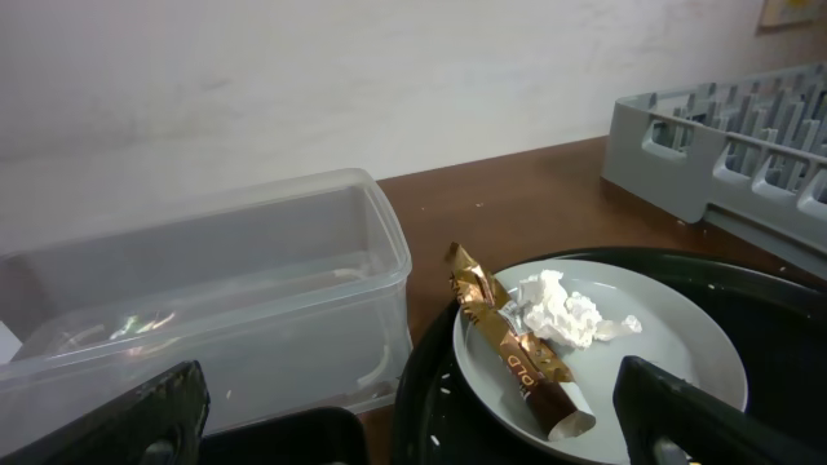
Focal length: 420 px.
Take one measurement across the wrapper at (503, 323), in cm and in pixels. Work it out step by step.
Actual size ≈ 16.5 cm
Edges: (451, 248), (579, 434)
Size in pixels = √((579 - 451)² + (434 - 248)²) = 226 px
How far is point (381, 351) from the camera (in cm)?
27.6
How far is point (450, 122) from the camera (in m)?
0.637
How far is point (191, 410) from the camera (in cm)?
8.9
